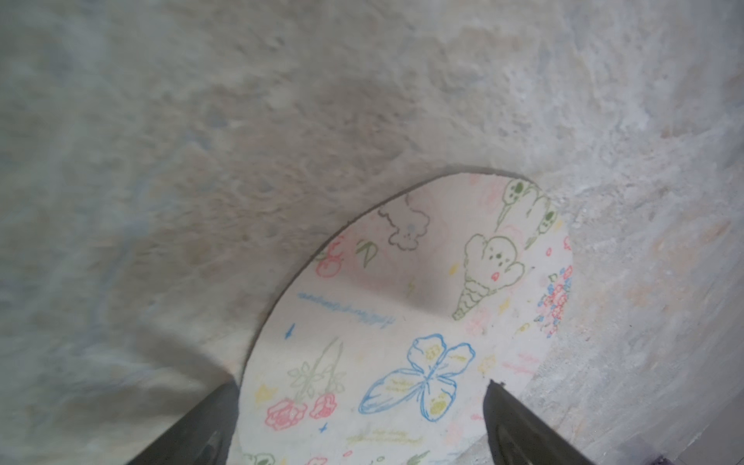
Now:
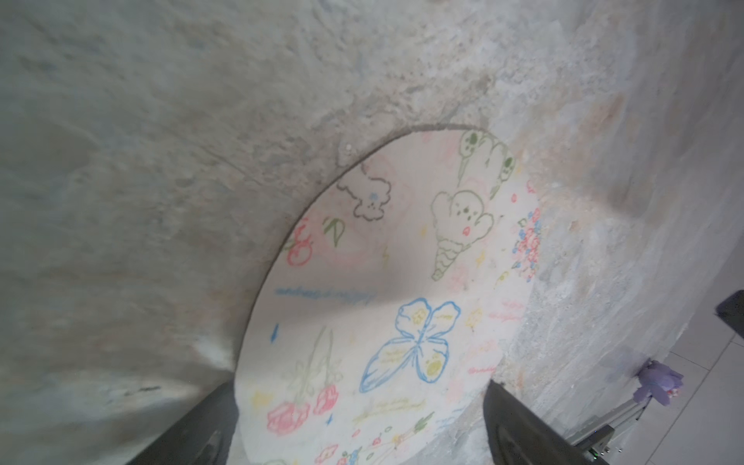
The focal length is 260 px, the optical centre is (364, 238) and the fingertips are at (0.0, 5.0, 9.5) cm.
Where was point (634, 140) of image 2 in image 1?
[714, 242]
